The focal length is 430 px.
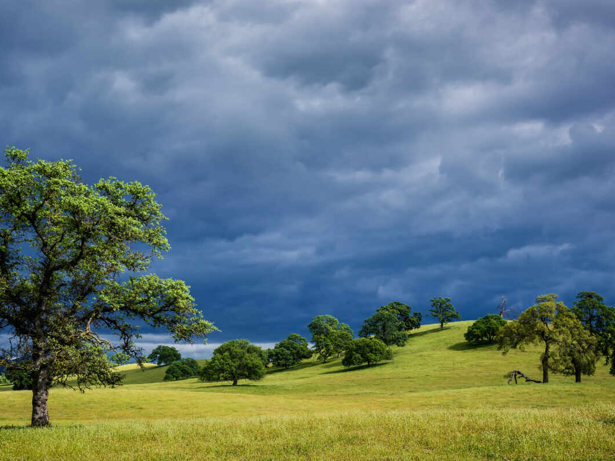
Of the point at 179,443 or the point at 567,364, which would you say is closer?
the point at 179,443

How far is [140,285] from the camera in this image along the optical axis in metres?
24.5

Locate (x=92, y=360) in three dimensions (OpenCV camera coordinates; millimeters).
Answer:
(-11052, 6669, 21610)

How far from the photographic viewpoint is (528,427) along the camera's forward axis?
52.2 ft

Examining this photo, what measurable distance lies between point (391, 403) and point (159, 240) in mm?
38094

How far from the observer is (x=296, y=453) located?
12673mm

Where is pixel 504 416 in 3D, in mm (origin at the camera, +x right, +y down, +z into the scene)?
(8688, 8242, 19743)

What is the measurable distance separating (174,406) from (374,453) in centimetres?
4827

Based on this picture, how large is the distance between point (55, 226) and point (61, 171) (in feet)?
10.5

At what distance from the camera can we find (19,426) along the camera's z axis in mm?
23078

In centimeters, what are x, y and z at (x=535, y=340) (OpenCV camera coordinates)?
(3147, 1526, 6213)

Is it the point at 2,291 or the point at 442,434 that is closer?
the point at 442,434

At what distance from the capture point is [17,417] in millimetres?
44603

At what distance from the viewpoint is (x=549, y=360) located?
77.3m

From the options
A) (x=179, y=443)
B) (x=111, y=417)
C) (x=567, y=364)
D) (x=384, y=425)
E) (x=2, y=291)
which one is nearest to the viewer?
(x=179, y=443)

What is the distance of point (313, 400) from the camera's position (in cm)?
6133

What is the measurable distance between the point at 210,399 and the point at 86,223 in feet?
145

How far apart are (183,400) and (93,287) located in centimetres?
4061

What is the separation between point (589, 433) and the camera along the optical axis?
1460 cm

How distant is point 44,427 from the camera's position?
2088 cm

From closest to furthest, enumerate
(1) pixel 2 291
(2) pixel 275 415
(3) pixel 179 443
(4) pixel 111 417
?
(3) pixel 179 443 → (1) pixel 2 291 → (2) pixel 275 415 → (4) pixel 111 417

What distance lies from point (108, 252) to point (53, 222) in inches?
134

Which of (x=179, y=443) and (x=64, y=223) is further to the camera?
(x=64, y=223)
